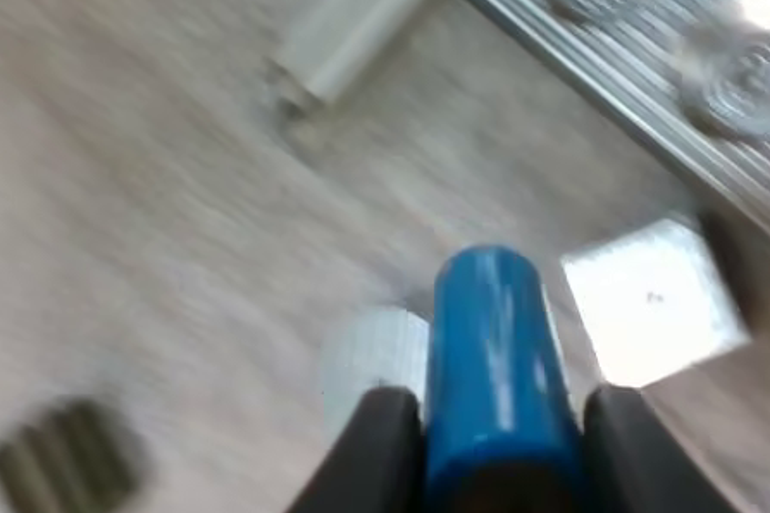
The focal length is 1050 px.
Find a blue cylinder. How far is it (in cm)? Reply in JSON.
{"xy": [505, 469], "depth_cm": 9.3}
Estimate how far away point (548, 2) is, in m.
0.298
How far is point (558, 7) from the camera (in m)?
0.297
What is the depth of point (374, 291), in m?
0.362
